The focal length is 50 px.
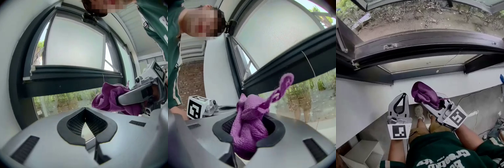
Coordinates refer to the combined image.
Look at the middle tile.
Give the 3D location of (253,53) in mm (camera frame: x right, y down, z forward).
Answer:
(15, -280, 418)

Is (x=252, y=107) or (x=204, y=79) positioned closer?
(x=252, y=107)

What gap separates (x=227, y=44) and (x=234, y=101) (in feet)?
2.07

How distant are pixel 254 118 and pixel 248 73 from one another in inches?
15.88

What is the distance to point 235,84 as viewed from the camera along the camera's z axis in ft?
1.35

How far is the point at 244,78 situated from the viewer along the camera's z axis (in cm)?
41.1

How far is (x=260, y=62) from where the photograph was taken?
0.40 meters

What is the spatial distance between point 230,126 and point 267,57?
40.8 centimetres

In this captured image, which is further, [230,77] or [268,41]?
[230,77]

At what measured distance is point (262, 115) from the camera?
0.07 metres

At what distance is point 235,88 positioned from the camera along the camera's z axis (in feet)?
1.34

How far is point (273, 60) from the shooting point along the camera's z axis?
198 mm

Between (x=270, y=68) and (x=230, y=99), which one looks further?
(x=230, y=99)

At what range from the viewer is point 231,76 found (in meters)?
0.41

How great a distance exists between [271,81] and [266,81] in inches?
1.13

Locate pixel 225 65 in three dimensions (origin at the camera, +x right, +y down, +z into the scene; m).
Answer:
(-0.238, -0.171, 0.407)

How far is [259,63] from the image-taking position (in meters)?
0.40
